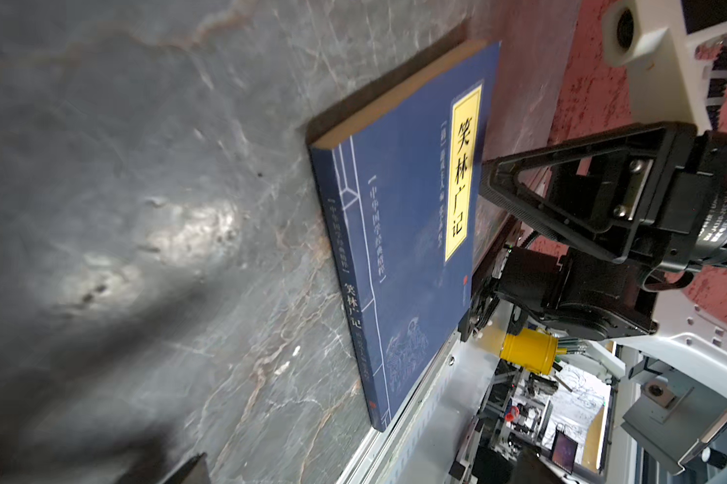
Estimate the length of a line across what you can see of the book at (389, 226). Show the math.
Actual span ≈ 16.8 cm
Edges: (368, 409), (406, 79)
Span in pixels = sqrt((406 - 368)^2 + (409 - 79)^2) = 332 px
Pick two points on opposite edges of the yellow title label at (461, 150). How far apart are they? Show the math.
Actual span ≈ 8.8 cm
Edges: (451, 255), (467, 94)
Span in pixels = sqrt((467 - 451)^2 + (255 - 94)^2) = 162 px
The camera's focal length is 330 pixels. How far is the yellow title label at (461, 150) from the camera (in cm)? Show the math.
Distance from the camera = focal length * actual span / span in pixels = 330 * 8.8 / 162 = 17.9 cm
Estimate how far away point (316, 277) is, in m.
0.130
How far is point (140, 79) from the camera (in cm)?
6.5
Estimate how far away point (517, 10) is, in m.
0.230
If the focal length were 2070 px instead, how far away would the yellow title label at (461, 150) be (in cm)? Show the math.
Distance from the camera = focal length * actual span / span in pixels = 2070 * 8.8 / 162 = 112.4 cm
